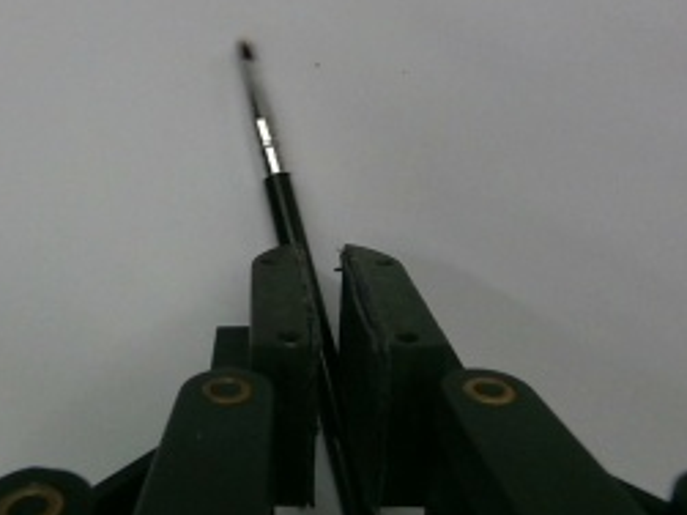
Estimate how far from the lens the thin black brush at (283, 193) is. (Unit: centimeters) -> I'd estimate 12.1 cm.
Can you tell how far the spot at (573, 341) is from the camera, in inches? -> Roughly 4.6 in.
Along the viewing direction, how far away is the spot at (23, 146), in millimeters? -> Its depth is about 121 mm.
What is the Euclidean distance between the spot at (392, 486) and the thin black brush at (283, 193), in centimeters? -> They're about 6.4 cm apart.
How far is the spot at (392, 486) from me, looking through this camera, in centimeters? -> Around 7.7 cm.
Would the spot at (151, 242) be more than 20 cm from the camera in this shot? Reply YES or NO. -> NO.
